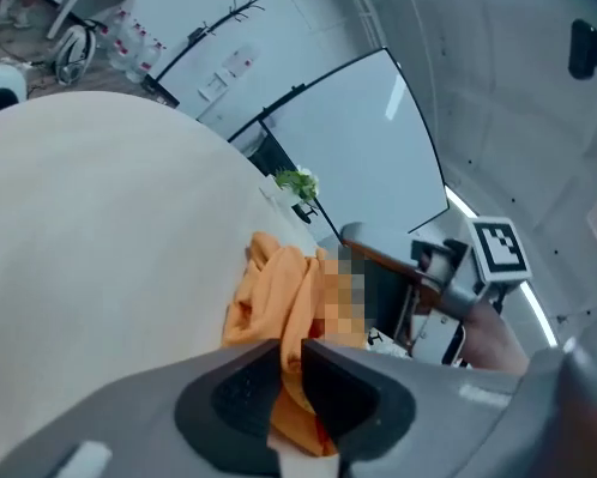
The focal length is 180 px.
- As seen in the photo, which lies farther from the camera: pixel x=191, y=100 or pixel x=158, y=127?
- pixel x=191, y=100
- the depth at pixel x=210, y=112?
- 83.8 inches
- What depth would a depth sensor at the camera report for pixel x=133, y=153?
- 5.3 inches
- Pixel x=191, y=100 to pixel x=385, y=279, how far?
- 111.4 inches
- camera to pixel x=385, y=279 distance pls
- 7.2 inches
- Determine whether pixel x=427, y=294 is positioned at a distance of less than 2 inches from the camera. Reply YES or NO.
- NO
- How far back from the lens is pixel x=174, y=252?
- 5.1 inches
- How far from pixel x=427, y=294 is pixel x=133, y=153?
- 12.5 inches
